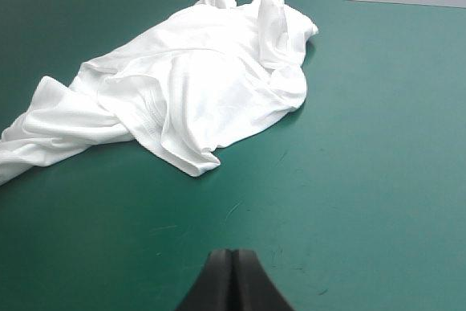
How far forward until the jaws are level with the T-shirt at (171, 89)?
330mm
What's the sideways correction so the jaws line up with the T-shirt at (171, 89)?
left 61mm
